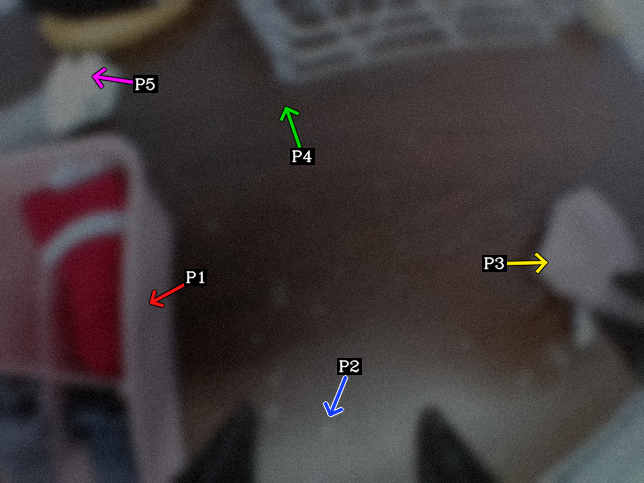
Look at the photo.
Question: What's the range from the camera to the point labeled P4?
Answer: 246 millimeters

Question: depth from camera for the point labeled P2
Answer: 204 millimeters

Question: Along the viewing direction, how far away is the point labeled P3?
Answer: 241 millimeters

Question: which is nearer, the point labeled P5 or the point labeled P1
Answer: the point labeled P1

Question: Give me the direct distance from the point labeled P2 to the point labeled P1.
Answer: 131 millimeters

